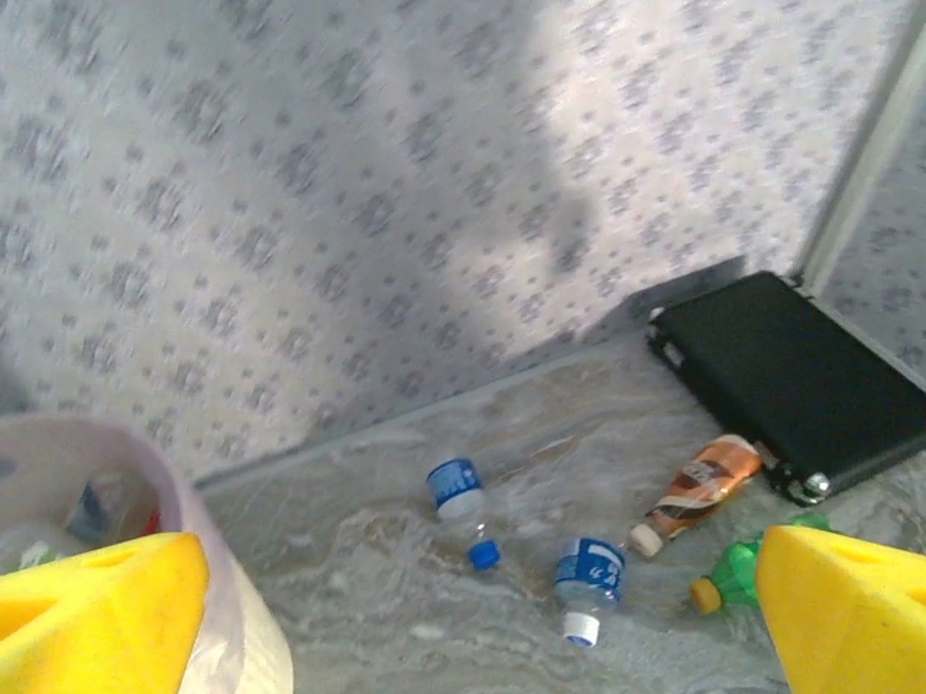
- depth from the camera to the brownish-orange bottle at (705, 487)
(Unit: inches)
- about 23.4 in
